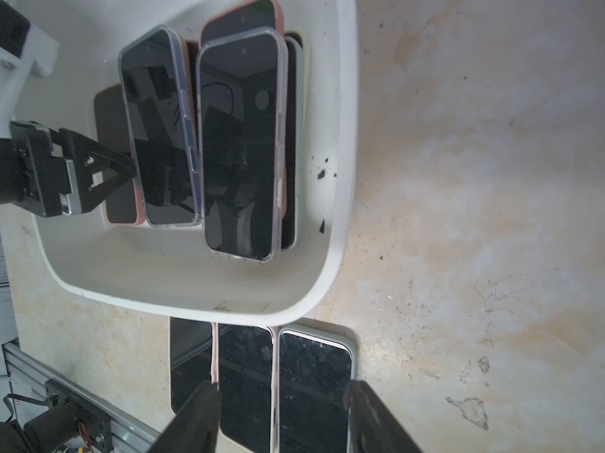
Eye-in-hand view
- Would you say point (x=371, y=416) lies more than 11 cm from where the camera is?
A) Yes
B) No
- B
- For my depth test, please say which of point (x=95, y=77) and point (x=245, y=178) is the farther object.
A) point (x=95, y=77)
B) point (x=245, y=178)
- A
- I'd like the distance from the camera to point (x=285, y=225).
A) 49.4 cm
B) 12.8 cm
C) 31.5 cm
D) 20.1 cm
- D
- Depth estimate for point (x=310, y=175), please.
A) 63.1 cm
B) 37.0 cm
C) 12.7 cm
D) 21.7 cm
- D
- How far back from the lens is point (x=314, y=372)?
A) 23.4 cm
B) 98.6 cm
C) 11.4 cm
D) 48.0 cm
- A
- Could you tell me how far apart point (x=285, y=225) and point (x=207, y=216) really are?
A) 7.1 cm
B) 4.7 cm
C) 10.5 cm
D) 15.7 cm
- A
